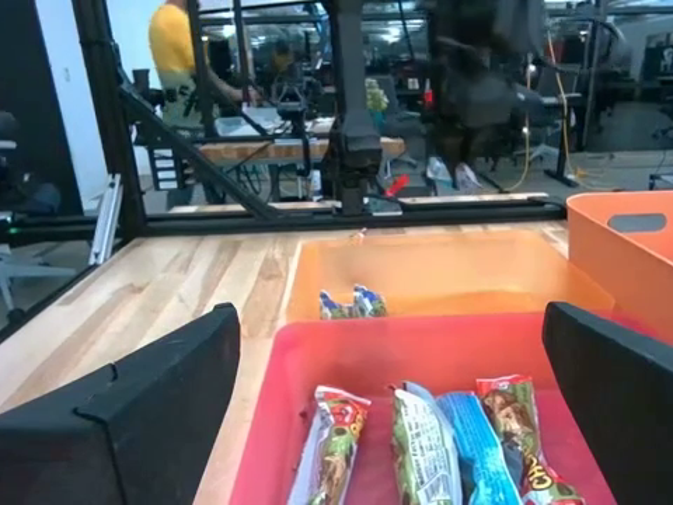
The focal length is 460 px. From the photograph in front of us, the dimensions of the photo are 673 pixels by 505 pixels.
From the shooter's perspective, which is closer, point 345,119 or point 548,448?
point 548,448

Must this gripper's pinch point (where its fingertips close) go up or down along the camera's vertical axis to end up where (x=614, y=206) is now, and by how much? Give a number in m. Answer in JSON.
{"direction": "up", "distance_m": 0.063}

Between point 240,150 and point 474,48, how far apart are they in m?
1.400

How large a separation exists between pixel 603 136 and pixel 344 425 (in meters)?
4.482

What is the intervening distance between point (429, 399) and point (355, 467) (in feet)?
0.209

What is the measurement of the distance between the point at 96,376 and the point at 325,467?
0.210 m

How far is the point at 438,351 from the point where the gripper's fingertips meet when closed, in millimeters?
235

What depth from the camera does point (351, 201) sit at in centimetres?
75.6

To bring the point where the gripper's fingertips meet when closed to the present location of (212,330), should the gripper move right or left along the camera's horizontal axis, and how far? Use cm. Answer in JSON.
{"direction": "left", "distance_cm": 4.1}

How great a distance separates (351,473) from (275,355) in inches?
3.45

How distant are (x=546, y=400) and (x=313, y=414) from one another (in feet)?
0.567

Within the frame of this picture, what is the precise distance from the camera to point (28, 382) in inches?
15.88

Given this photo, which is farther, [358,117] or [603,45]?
[603,45]

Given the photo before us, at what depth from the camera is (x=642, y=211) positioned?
1.394 feet

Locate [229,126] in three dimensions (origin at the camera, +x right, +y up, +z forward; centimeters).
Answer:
(-49.0, 57.8, 213.7)

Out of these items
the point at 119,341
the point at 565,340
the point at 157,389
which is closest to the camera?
the point at 157,389

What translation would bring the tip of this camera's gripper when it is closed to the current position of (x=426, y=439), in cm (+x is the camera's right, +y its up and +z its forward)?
(3.5, -8.9, 15.2)

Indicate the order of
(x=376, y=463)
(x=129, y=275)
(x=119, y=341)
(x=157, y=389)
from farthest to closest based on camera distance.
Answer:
(x=129, y=275) > (x=119, y=341) > (x=376, y=463) > (x=157, y=389)

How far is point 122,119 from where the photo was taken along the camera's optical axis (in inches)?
27.18

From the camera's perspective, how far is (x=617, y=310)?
32.4cm

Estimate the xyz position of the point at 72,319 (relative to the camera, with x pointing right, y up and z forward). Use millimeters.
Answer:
(-285, -72, 510)

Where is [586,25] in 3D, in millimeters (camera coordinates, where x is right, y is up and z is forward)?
(2055, 1860, 3606)

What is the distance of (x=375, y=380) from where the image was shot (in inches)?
13.29

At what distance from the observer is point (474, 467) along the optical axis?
0.226 m

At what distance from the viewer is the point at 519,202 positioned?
791mm

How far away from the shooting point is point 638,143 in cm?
389.1
